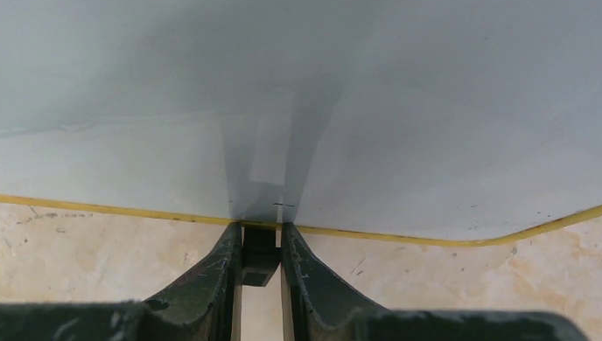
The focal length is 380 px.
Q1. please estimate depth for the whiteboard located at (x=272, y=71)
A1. Roughly 3 in

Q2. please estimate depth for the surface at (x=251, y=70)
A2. Roughly 3 in

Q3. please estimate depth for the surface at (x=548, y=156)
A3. Roughly 4 in

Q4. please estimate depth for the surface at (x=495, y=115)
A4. Roughly 3 in

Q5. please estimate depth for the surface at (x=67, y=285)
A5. Roughly 7 in

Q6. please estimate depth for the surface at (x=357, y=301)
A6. Roughly 3 in

